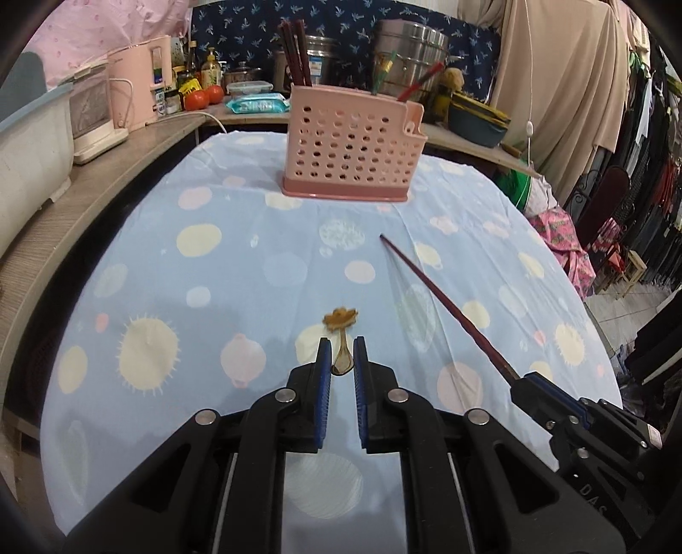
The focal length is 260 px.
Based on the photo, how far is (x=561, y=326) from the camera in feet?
0.818

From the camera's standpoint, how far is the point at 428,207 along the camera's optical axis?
1.224 ft

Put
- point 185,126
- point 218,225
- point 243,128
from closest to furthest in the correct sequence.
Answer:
1. point 218,225
2. point 185,126
3. point 243,128

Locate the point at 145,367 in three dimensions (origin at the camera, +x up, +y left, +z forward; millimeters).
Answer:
(-71, 152, 153)

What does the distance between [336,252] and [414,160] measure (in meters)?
0.187

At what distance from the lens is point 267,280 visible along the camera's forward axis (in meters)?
0.234

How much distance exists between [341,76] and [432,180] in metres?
0.922

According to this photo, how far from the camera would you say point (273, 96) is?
1.981ft

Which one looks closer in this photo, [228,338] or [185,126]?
[228,338]

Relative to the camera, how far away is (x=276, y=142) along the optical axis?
1.524 ft

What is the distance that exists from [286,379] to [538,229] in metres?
1.068

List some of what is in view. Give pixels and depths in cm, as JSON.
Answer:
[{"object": "gold flower-bowl spoon", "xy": [340, 321], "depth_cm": 21.3}]

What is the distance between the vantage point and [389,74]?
0.670 metres

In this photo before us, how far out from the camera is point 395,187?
0.361 meters

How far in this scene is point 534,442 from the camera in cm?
15.0

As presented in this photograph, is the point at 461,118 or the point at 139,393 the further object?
the point at 461,118

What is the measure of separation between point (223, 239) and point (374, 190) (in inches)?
8.36

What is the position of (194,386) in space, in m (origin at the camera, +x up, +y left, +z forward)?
(-0.079, 0.106, 0.156)
